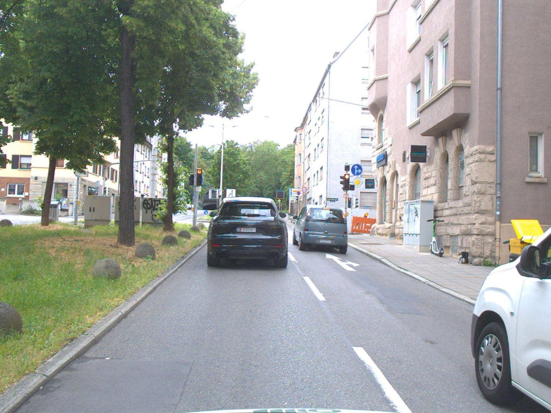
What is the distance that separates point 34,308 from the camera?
6585 millimetres

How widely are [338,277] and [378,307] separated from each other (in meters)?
3.83

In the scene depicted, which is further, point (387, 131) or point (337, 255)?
point (387, 131)

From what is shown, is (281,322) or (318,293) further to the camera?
(318,293)

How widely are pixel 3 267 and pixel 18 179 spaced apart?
57825mm

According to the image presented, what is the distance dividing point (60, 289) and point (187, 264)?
6197 millimetres

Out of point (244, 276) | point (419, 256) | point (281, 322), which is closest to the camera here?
point (281, 322)

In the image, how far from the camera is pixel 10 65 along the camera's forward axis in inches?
610

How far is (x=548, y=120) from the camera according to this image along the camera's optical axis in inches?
656

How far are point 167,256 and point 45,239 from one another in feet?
10.9

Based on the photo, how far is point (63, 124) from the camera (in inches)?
582

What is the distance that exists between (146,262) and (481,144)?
10.3 m

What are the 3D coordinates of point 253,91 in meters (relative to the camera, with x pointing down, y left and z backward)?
(-4.47, 0.90, -22.52)

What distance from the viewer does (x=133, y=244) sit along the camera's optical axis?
48.4ft

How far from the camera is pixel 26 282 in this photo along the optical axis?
805 centimetres

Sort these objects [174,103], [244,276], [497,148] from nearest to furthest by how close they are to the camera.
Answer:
[244,276]
[497,148]
[174,103]

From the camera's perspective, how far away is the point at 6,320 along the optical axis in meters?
5.45

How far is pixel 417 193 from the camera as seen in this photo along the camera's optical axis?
23.9m

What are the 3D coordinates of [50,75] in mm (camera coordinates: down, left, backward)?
(-3135, 5659, -13908)

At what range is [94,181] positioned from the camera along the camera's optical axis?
63.2m

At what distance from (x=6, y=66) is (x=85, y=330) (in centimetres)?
1165

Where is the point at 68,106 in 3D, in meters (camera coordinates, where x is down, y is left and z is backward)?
(-2.56, 5.53, -14.78)

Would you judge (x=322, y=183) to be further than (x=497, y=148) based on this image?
Yes
